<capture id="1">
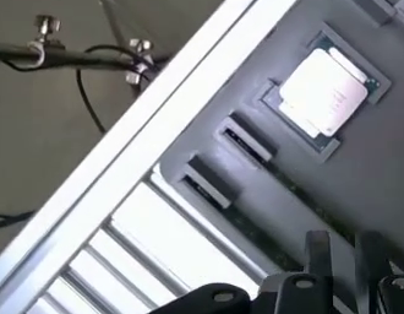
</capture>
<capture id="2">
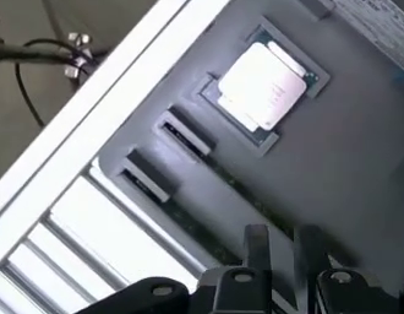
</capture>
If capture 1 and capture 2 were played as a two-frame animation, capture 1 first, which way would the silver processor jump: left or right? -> left
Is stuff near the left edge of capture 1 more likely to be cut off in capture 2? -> yes
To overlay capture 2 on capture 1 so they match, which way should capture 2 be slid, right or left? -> right
